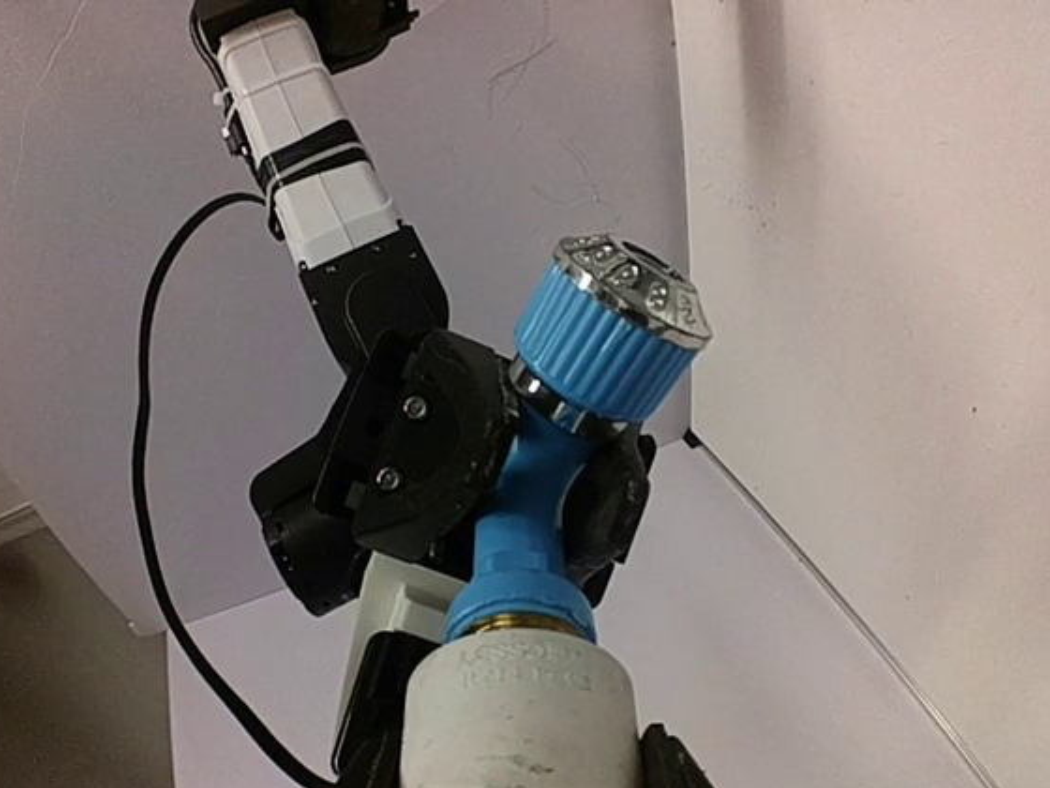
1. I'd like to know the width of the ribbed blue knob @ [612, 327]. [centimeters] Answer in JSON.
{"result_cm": 3.5}
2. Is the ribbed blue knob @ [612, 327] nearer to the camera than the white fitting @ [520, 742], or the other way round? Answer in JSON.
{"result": "white fitting"}
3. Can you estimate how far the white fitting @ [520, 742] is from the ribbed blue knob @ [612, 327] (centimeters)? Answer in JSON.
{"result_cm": 7.7}
